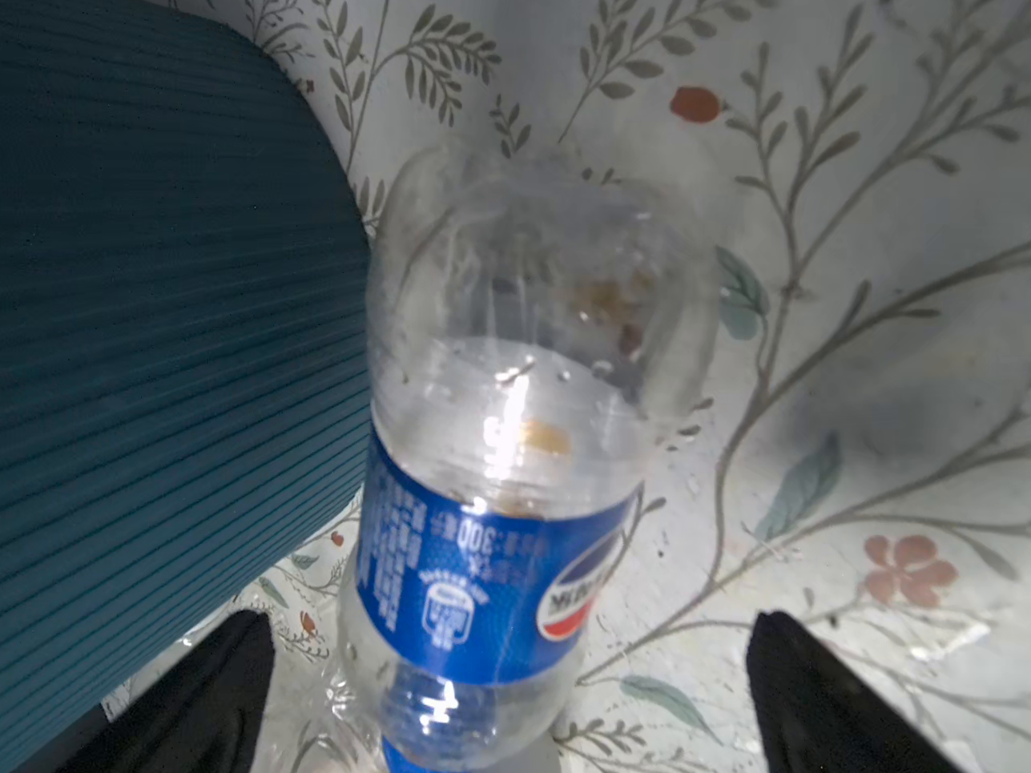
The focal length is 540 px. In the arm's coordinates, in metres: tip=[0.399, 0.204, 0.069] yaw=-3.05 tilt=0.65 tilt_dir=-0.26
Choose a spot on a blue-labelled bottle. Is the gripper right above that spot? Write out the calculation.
Blue-labelled bottle: pixel (496, 548)
Spot straight below the gripper: (517, 629)
Gap right in the picture ≈ -0.001 m
Gap up in the picture ≈ 0.017 m
Picture right, in the arm's axes = (cos(yaw), sin(yaw)) = (cos(-3.05), sin(-3.05)) = (-0.996, -0.091)
Picture up, in the arm's axes = (-sin(yaw), cos(yaw)) = (0.091, -0.996)
Move = gap right * picture right + gap up * picture up = -0.001 * (-0.996, -0.091) + 0.017 * (0.091, -0.996) = (0.003, -0.017) m
New position = tip + move = (0.399, 0.204) + (0.003, -0.017) = (0.402, 0.187) m
Distance to move = sqrt(0.003^2 + (-0.017)^2) = 0.017 m
Lined up (within 0.02 m)? 0.017 < 0.02, so yes
